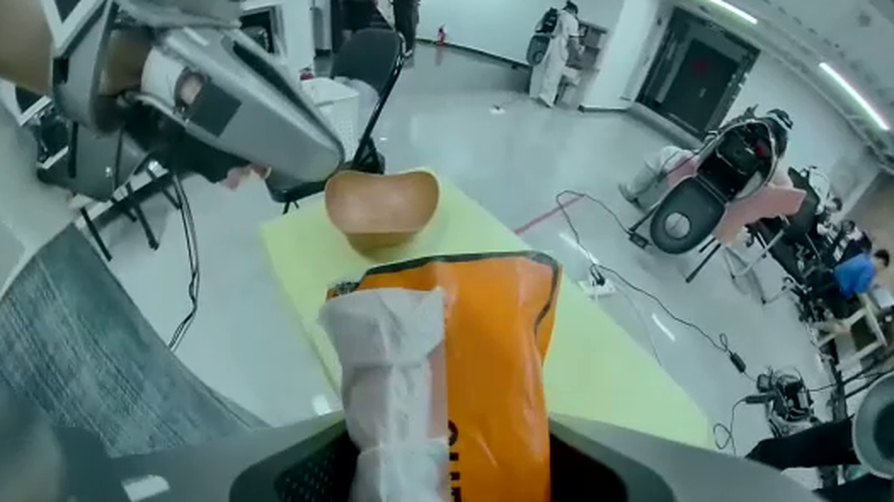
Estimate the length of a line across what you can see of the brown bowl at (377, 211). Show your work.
True size: about 22.2 cm
Edges: (327, 211), (435, 211)
Apparent size = 435 - 327 = 108 px
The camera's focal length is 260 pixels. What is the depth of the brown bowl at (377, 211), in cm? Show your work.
Distance = focal length * true size / apparent size = 260 * 22.2 / 108 = 53.4 cm
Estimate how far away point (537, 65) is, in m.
2.620
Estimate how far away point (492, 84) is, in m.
3.159
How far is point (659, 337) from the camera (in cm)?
100.2
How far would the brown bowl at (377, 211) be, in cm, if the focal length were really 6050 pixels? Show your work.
Distance = focal length * true size / apparent size = 6050 * 22.2 / 108 = 1243.6 cm
